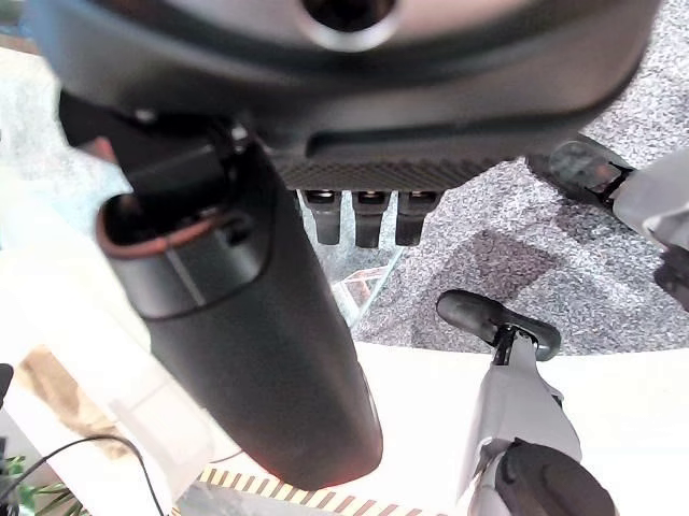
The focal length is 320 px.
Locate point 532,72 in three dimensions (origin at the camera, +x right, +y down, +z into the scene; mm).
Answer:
(26, -27, 45)

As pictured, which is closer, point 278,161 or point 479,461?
point 278,161

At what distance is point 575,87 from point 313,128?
40 mm

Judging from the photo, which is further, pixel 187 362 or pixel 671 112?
pixel 671 112

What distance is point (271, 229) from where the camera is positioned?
70mm

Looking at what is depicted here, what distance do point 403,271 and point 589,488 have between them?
0.443 m

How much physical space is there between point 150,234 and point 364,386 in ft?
0.245

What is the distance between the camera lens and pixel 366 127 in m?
0.054

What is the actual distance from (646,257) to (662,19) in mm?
326

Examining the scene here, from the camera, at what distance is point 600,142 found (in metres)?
0.480

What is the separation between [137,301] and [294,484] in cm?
7.7

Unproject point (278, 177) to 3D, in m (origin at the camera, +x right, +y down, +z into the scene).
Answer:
(-0.014, -0.020, 0.072)

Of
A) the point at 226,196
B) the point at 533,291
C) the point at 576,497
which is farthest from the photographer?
the point at 533,291

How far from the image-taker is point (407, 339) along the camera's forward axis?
0.689 meters

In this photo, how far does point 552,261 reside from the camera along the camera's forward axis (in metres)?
0.548

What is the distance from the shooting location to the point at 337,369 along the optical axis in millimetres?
91

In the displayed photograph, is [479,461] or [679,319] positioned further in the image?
[679,319]

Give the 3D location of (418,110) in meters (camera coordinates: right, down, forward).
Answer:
(0.012, -0.024, 0.050)

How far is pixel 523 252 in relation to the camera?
0.561 metres

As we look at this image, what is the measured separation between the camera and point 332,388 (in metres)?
0.090

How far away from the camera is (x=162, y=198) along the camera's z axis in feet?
0.197

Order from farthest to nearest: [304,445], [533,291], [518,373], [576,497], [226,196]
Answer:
1. [533,291]
2. [518,373]
3. [576,497]
4. [304,445]
5. [226,196]

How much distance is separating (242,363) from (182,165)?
4.4 centimetres
